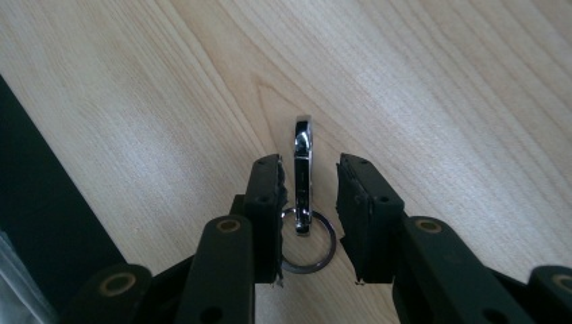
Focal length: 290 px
Along the camera's viewing axis, the spot at (x=190, y=126) is 135 mm out.
Along the camera's viewing axis, the spot at (x=145, y=132) is 137 mm out.
Along the camera's viewing axis, the spot at (x=72, y=223) is 141 mm out.
Along the camera's viewing axis, the spot at (x=93, y=255) is 140 mm out.
Along the camera's viewing axis, the spot at (x=323, y=105) is 129 mm out.
